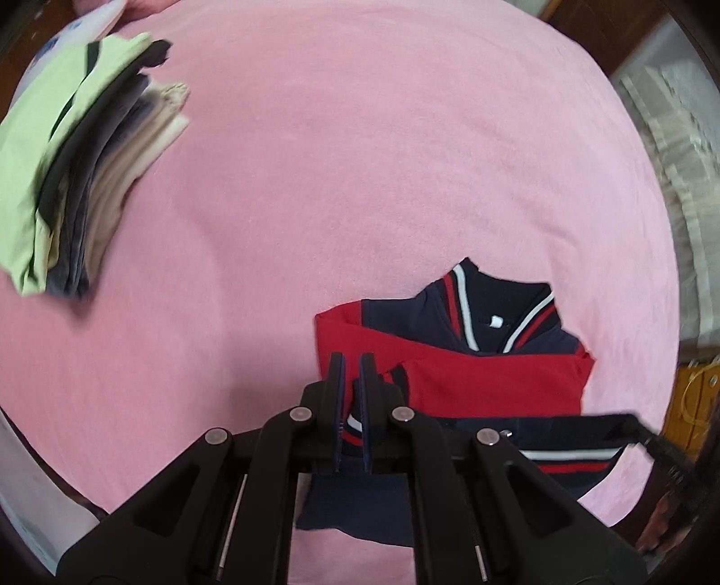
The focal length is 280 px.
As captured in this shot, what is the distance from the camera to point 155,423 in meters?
0.194

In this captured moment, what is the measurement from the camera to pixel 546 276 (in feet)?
0.881

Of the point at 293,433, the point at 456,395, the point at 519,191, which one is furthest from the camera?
the point at 519,191

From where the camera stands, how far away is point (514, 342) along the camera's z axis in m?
0.227

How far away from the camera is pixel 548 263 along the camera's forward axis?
27.3cm

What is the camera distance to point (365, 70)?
0.293 m

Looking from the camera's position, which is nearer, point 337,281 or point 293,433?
point 293,433

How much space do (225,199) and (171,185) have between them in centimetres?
8.0

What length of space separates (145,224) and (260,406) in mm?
227

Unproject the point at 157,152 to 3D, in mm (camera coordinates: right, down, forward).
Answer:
(-247, -179, 244)

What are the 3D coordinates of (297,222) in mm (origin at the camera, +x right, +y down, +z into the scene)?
(-54, -69, 248)

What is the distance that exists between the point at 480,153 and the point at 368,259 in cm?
21.0

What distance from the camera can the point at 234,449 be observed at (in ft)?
0.201

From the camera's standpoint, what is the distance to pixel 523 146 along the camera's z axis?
0.987 feet

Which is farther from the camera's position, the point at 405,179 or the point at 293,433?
the point at 405,179

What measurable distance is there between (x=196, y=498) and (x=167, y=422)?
0.225 meters

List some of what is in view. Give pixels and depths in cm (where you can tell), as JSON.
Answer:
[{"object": "pink bed sheet", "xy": [360, 158], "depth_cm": 26.7}, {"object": "striped hem", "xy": [572, 455]}]

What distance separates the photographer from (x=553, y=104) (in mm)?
334
